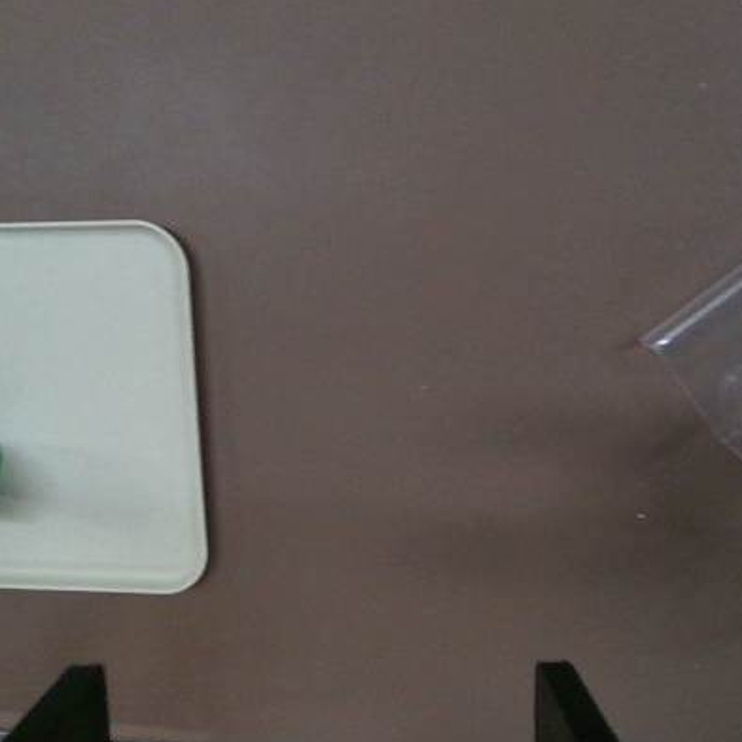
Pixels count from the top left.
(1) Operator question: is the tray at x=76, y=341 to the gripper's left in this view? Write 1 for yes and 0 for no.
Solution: 1
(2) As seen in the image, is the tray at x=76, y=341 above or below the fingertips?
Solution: above
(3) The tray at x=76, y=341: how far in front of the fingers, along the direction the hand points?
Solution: about 14.3in
